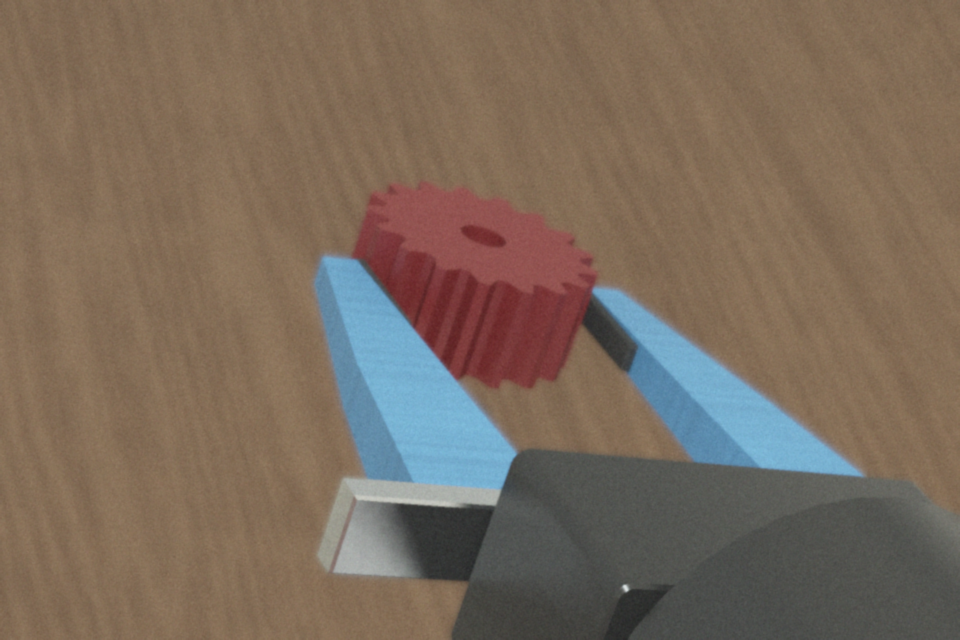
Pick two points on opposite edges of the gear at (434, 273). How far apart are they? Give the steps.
Real size ≈ 4.3 cm
Edges: (354, 245), (579, 325)
Apparent size = sqrt((579 - 354)^2 + (325 - 245)^2) = 239 px
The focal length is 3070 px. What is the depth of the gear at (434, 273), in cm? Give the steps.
Distance from the camera = focal length * real size / apparent size = 3070 * 4.3 / 239 = 55.2 cm
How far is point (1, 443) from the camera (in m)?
2.068
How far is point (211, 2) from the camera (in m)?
2.549
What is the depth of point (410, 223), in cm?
54.9
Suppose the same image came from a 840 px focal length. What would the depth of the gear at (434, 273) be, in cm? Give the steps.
Distance from the camera = focal length * real size / apparent size = 840 * 4.3 / 239 = 15.1 cm
